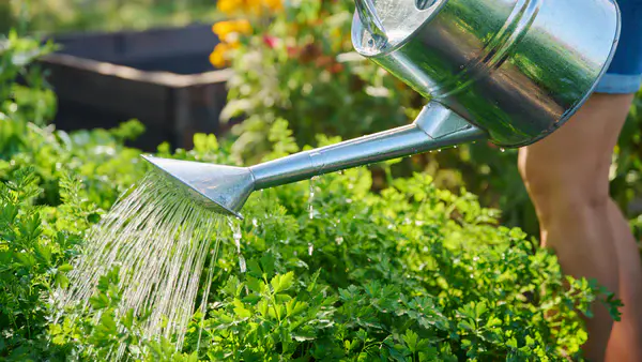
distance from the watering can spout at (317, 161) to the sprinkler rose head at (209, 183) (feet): 0.4
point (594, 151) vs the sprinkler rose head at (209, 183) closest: sprinkler rose head at (209, 183)
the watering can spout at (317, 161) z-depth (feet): 4.1
